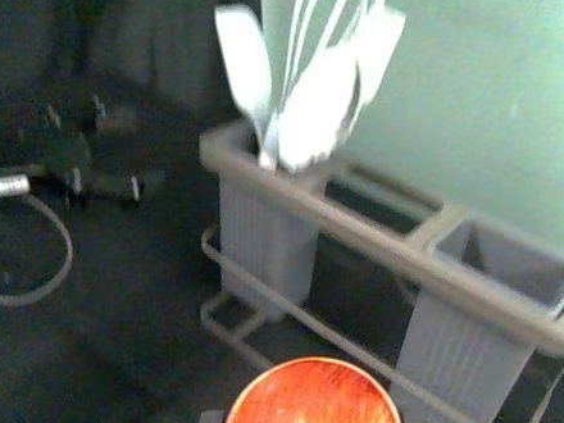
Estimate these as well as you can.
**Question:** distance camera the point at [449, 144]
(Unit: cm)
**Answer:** 82.3 cm.

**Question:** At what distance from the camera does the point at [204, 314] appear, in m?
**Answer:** 0.406 m.

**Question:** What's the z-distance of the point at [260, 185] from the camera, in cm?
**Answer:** 29.3 cm.

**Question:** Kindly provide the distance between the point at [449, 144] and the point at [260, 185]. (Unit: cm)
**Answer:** 60.7 cm.

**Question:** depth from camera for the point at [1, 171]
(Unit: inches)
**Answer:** 14.4 in.

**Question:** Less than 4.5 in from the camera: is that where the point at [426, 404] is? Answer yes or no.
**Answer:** No.

